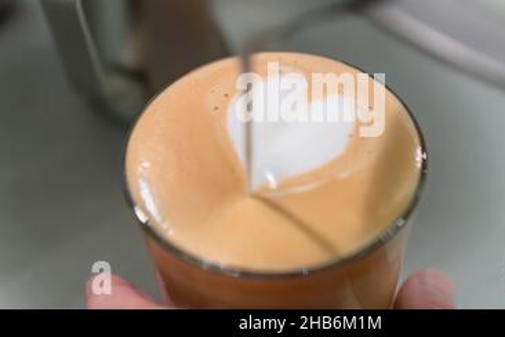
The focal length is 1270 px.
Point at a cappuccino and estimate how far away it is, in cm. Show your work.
Position in the image: (289, 191)
Edge pixels: (126, 174), (413, 205)
Apparent size = sqrt((413 - 126)^2 + (205 - 174)^2) = 289 px
Real size: about 8.2 cm
Distance from the camera = focal length * real size / apparent size = 1270 * 8.2 / 289 = 36.0 cm
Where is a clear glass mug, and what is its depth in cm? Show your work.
Position in the image: (287, 286)
Edge pixels: (163, 281), (403, 253)
Apparent size = sqrt((403 - 163)^2 + (281 - 253)^2) = 242 px
Real size: about 6.6 cm
Distance from the camera = focal length * real size / apparent size = 1270 * 6.6 / 242 = 34.6 cm
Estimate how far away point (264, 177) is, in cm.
36.6
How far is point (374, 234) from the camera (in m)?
0.35
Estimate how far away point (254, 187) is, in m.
0.36
